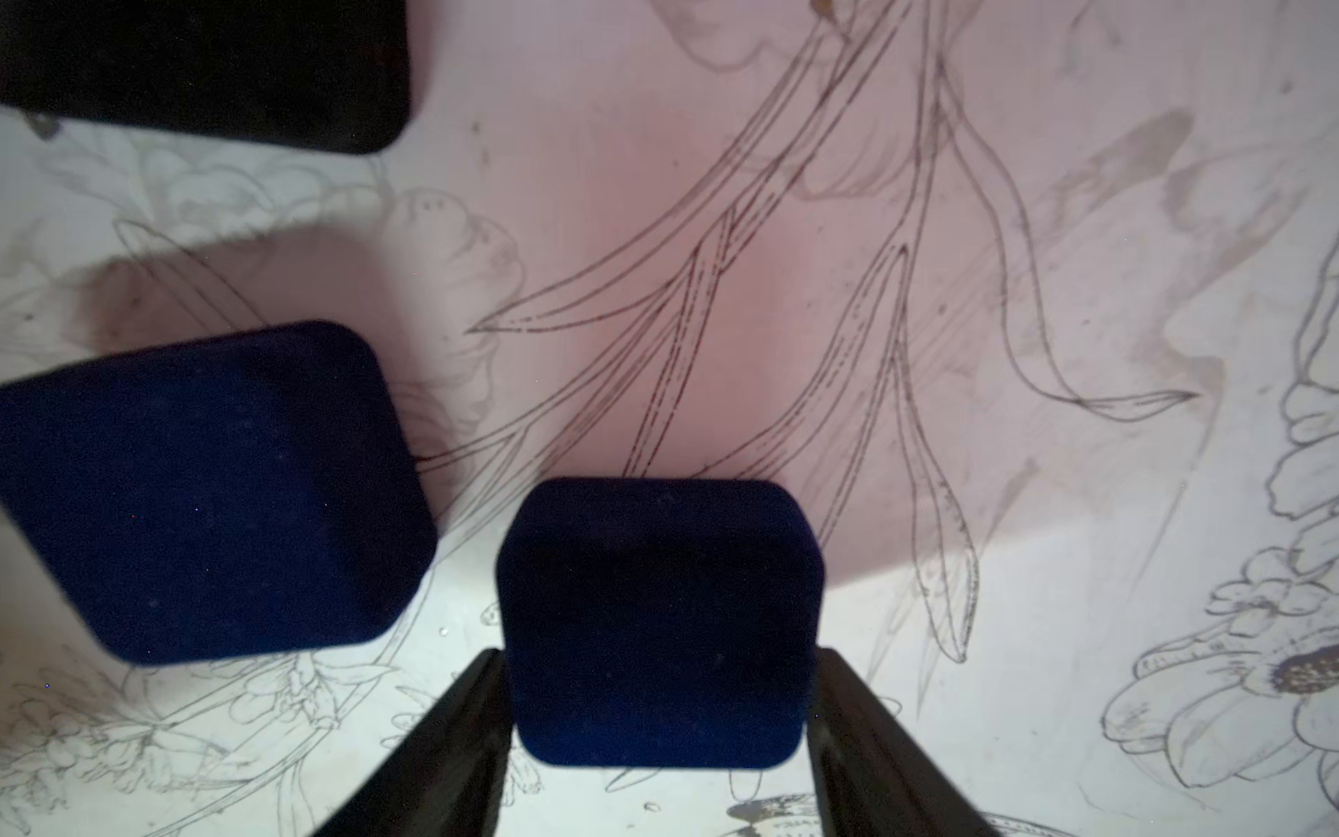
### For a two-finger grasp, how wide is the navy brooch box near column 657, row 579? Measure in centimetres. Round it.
~6 centimetres

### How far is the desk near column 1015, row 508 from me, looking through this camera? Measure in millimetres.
~101 millimetres

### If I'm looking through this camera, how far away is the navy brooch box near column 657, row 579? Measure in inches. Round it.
~3 inches

